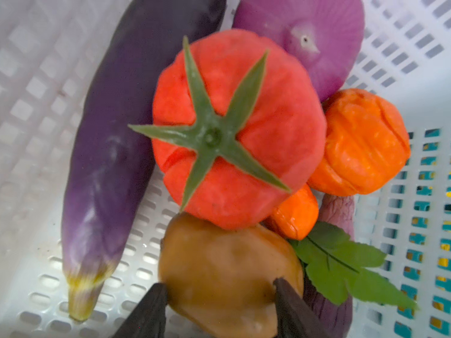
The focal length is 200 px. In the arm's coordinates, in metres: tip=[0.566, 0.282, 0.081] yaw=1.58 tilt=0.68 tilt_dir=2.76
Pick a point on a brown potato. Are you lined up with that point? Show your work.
Brown potato: pixel (229, 279)
Going straight down, the gripper lands at: (215, 291)
Gap right in the picture ~ 0.002 m
Gap up in the picture ~ 0.007 m
Picture right, in the arm's axes = (cos(yaw), sin(yaw)) = (cos(1.58), sin(1.58)) = (-0.009, 1.000)
Picture up, in the arm's axes = (-sin(yaw), cos(yaw)) = (-1.000, -0.009)
Move = gap right * picture right + gap up * picture up = 0.002 * (-0.009, 1.000) + 0.007 * (-1.000, -0.009) = (-0.007, 0.002) m
Goal = tip + move = (0.566, 0.282) + (-0.007, 0.002) = (0.559, 0.284) m
Length of the move = sqrt((-0.007)**2 + 0.002**2) = 0.007 m
Lined up (within 0.02 m)? 0.007 < 0.02, so yes
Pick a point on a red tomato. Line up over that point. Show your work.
Red tomato: pixel (238, 125)
Going straight down, the gripper lands at: (215, 291)
Gap right in the picture ~ -0.003 m
Gap up in the picture ~ 0.060 m
Picture right, in the arm's axes = (cos(yaw), sin(yaw)) = (cos(1.58), sin(1.58)) = (-0.009, 1.000)
Picture up, in the arm's axes = (-sin(yaw), cos(yaw)) = (-1.000, -0.009)
Move = gap right * picture right + gap up * picture up = -0.003 * (-0.009, 1.000) + 0.060 * (-1.000, -0.009) = (-0.060, -0.004) m
Goal = tip + move = (0.566, 0.282) + (-0.060, -0.004) = (0.506, 0.278) m
Length of the move = sqrt((-0.060)**2 + (-0.004)**2) = 0.060 m
Lined up to begin with (within 0.02 m)? 0.060 >= 0.02, so no
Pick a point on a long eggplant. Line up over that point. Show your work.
Long eggplant: pixel (119, 150)
Going straight down, the gripper lands at: (215, 291)
Gap right in the picture ~ -0.046 m
Gap up in the picture ~ 0.061 m
Picture right, in the arm's axes = (cos(yaw), sin(yaw)) = (cos(1.58), sin(1.58)) = (-0.009, 1.000)
Picture up, in the arm's axes = (-sin(yaw), cos(yaw)) = (-1.000, -0.009)
Move = gap right * picture right + gap up * picture up = -0.046 * (-0.009, 1.000) + 0.061 * (-1.000, -0.009) = (-0.061, -0.047) m
Goal = tip + move = (0.566, 0.282) + (-0.061, -0.047) = (0.505, 0.235) m
Length of the move = sqrt((-0.061)**2 + (-0.047)**2) = 0.077 m
Lined up to begin with (within 0.02 m)? 0.077 >= 0.02, so no
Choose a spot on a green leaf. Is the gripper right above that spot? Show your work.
Green leaf: pixel (345, 263)
Going straight down, the gripper lands at: (215, 291)
Gap right in the picture ~ 0.082 m
Gap up in the picture ~ 0.004 m
Picture right, in the arm's axes = (cos(yaw), sin(yaw)) = (cos(1.58), sin(1.58)) = (-0.009, 1.000)
Picture up, in the arm's axes = (-sin(yaw), cos(yaw)) = (-1.000, -0.009)
Move = gap right * picture right + gap up * picture up = 0.082 * (-0.009, 1.000) + 0.004 * (-1.000, -0.009) = (-0.005, 0.082) m
Goal = tip + move = (0.566, 0.282) + (-0.005, 0.082) = (0.561, 0.364) m
Length of the move = sqrt((-0.005)**2 + 0.082**2) = 0.082 m
Lined up (within 0.02 m)? 0.082 >= 0.02, so no
